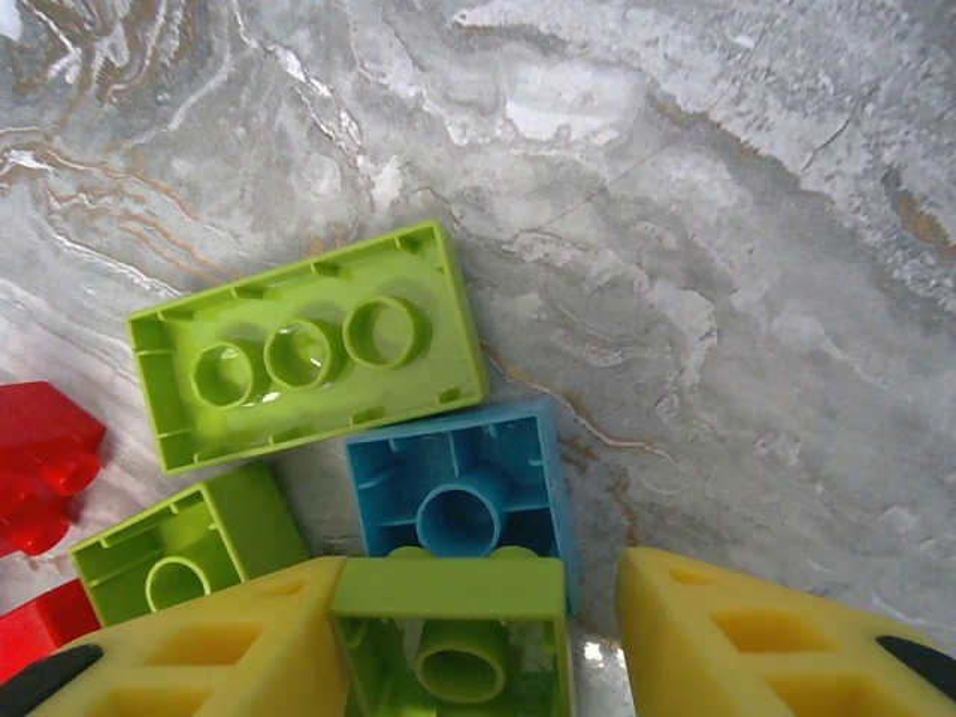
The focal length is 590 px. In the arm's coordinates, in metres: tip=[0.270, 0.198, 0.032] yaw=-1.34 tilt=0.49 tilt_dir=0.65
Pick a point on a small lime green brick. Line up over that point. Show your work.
Small lime green brick: at (448, 590)
Going straight down, the gripper lands at: (486, 580)
Offset right in the image ≈ -0.003 m
Offset up in the image ≈ 0.002 m
Image right, in the arm's axes = (cos(yaw), sin(yaw)) = (cos(-1.34), sin(-1.34)) = (0.229, -0.973)
Image up, in the arm's axes = (-sin(yaw), cos(yaw)) = (0.973, 0.229)
Move = offset right * image right + offset up * image up = -0.003 * (0.229, -0.973) + 0.002 * (0.973, 0.229) = (0.001, 0.003) m
Goal = tip + move = (0.270, 0.198) + (0.001, 0.003) = (0.271, 0.201) m
Distance to move = sqrt(0.001^2 + 0.003^2) = 0.003 m
Lined up already (within 0.02 m)? 0.003 < 0.02, so yes
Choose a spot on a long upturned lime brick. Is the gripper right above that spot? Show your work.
Long upturned lime brick: at (306, 344)
Going straight down, the gripper lands at: (486, 580)
Offset right in the image ≈ -0.036 m
Offset up in the image ≈ 0.039 m
Image right, in the arm's axes = (cos(yaw), sin(yaw)) = (cos(-1.34), sin(-1.34)) = (0.229, -0.973)
Image up, in the arm's axes = (-sin(yaw), cos(yaw)) = (0.973, 0.229)
Move = offset right * image right + offset up * image up = -0.036 * (0.229, -0.973) + 0.039 * (0.973, 0.229) = (0.030, 0.044) m
Goal = tip + move = (0.270, 0.198) + (0.030, 0.044) = (0.300, 0.242) m
Distance to move = sqrt(0.030^2 + 0.044^2) = 0.053 m
Lined up (within 0.02 m)? 0.053 >= 0.02, so no
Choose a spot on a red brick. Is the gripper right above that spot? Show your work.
Red brick: at (38, 463)
Going straight down, the gripper lands at: (486, 580)
Offset right in the image ≈ -0.088 m
Offset up in the image ≈ 0.016 m
Image right, in the arm's axes = (cos(yaw), sin(yaw)) = (cos(-1.34), sin(-1.34)) = (0.229, -0.973)
Image up, in the arm's axes = (-sin(yaw), cos(yaw)) = (0.973, 0.229)
Move = offset right * image right + offset up * image up = -0.088 * (0.229, -0.973) + 0.016 * (0.973, 0.229) = (-0.005, 0.089) m
Goal = tip + move = (0.270, 0.198) + (-0.005, 0.089) = (0.265, 0.287) m
Distance to move = sqrt((-0.005)^2 + 0.089^2) = 0.089 m
Lined up (within 0.02 m)? 0.089 >= 0.02, so no
